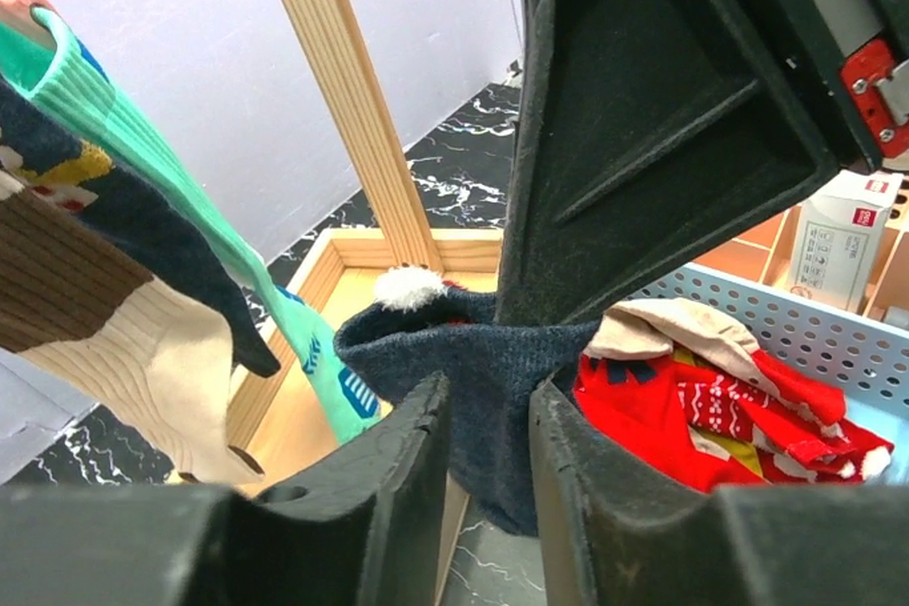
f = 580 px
If you stood where the camera is, facing the same way, which way, left or right, would you turn your head to look straight at the teal-green sock near 57,79?
1. left 2. right
-> 1
During a left-to-right gripper sweep in the camera's view, is the brown-and-beige sock near 47,292 reached after or before the gripper's present spot?
1. before 2. after
-> 1
